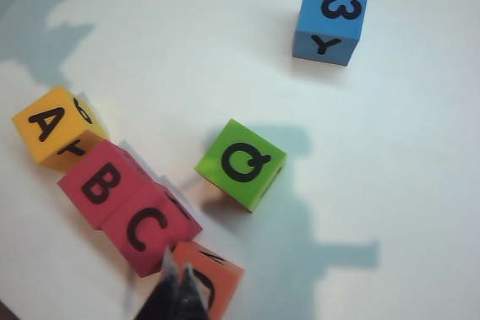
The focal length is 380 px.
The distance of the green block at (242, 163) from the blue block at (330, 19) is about 13.6 centimeters.
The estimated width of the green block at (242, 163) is 5.3 centimeters.
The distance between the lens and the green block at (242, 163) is 28.8 centimeters.
